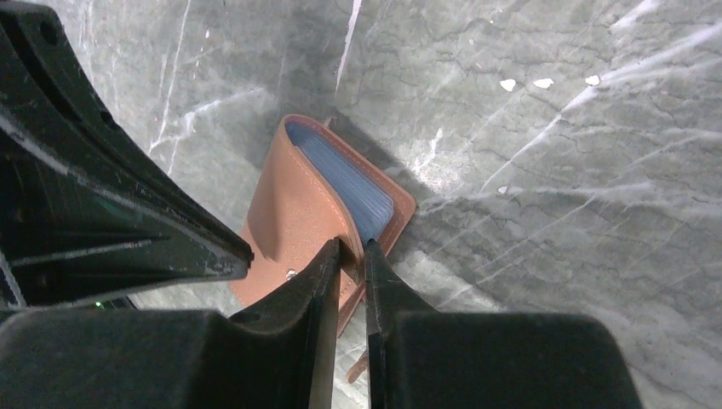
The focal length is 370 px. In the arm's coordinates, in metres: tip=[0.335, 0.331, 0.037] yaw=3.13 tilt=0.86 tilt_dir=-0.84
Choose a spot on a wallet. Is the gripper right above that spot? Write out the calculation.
Wallet: at (327, 196)
Spot straight below the gripper: (387, 233)
Offset right in the picture ≈ -0.011 m
Offset up in the picture ≈ 0.021 m
Picture right, in the arm's axes = (cos(yaw), sin(yaw)) = (cos(3.13), sin(3.13)) = (-1.000, 0.012)
Picture up, in the arm's axes = (-sin(yaw), cos(yaw)) = (-0.012, -1.000)
Move = offset right × picture right + offset up × picture up = -0.011 × (-1.000, 0.012) + 0.021 × (-0.012, -1.000) = (0.011, -0.021) m
Goal = tip + move = (0.335, 0.331) + (0.011, -0.021) = (0.346, 0.310) m
Distance to move = √(0.011² + (-0.021)²) = 0.024 m
Lined up (within 0.02 m)? 0.024 ≥ 0.02, so no
